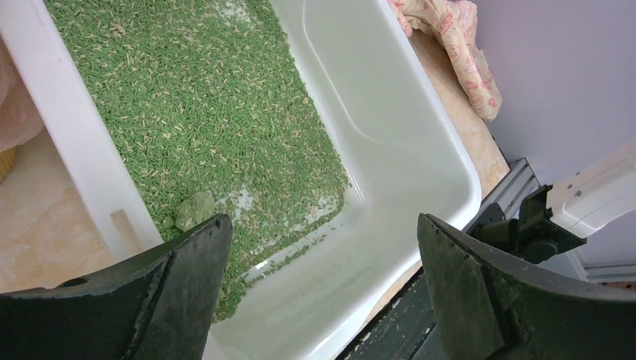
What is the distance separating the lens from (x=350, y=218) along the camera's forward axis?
0.412 metres

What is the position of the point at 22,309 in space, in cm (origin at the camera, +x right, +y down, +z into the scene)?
(-4.4, 1.9, 4.7)

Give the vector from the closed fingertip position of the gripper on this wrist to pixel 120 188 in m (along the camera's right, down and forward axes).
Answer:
(-0.101, -0.015, 0.010)

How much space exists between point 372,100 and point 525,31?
0.491m

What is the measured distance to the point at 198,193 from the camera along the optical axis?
0.985ft

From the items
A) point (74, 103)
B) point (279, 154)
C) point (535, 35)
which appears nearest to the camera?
point (74, 103)

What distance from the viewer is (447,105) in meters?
0.633

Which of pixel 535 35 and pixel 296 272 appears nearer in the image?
pixel 296 272

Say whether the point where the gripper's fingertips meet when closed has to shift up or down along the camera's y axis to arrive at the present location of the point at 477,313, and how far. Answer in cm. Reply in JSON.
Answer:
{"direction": "down", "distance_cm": 1.8}

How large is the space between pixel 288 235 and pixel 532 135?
2.109 ft

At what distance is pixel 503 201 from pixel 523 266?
0.628 meters

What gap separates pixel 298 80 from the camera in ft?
1.418

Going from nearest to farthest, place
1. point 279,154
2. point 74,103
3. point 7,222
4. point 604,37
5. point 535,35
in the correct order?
point 74,103
point 7,222
point 279,154
point 604,37
point 535,35

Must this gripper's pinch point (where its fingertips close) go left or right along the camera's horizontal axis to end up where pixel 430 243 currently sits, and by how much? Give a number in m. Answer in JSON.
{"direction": "right", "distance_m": 0.043}

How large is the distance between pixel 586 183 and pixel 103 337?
480 millimetres

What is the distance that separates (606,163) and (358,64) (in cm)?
30.8

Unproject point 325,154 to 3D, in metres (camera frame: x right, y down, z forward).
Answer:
(0.003, -0.032, 0.420)

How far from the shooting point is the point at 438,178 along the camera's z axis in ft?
1.139

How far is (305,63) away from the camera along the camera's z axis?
0.439 meters

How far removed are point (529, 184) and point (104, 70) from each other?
31.28 inches

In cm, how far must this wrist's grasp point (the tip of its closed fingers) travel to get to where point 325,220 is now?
24.3

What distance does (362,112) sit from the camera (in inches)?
15.82

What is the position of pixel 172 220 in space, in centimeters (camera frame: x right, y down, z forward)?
(-13.5, 3.7, 28.9)

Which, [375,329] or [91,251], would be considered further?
[375,329]

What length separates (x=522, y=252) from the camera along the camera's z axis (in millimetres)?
455

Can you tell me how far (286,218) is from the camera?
36.2 cm

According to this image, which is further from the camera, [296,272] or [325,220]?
[325,220]
